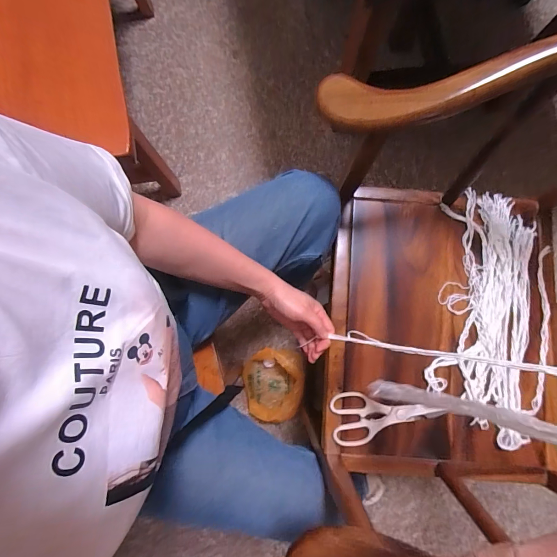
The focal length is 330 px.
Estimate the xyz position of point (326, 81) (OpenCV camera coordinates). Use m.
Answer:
(0.064, -0.259, 0.431)

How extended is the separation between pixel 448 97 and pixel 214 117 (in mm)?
1000

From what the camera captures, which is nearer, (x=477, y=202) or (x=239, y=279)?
(x=239, y=279)

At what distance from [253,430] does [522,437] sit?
471mm

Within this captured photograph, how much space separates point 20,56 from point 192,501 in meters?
1.242

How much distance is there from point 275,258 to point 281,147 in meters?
0.858

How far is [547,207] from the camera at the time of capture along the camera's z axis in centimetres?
62.8

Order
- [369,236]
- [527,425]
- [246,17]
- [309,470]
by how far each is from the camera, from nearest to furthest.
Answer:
[527,425]
[309,470]
[369,236]
[246,17]

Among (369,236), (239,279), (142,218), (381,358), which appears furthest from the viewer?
(369,236)

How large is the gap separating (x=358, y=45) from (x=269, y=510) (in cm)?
140.7

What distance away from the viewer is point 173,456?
47.3cm

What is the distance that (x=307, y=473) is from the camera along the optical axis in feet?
1.718

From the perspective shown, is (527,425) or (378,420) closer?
(527,425)

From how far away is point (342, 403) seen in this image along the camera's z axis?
1.889 feet

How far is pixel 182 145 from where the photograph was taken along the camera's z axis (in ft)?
3.787

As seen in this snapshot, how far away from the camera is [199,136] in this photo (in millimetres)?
1193

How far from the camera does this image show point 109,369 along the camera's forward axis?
0.228 meters

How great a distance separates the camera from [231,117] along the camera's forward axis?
1.195m

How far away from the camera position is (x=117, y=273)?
248mm

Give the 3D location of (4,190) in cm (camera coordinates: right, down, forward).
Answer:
(-16.6, -5.3, 19.8)

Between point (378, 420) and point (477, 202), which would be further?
point (477, 202)

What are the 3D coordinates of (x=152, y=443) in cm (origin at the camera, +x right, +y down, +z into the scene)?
(-9.8, 12.8, 25.4)

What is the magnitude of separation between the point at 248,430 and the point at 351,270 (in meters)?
0.342
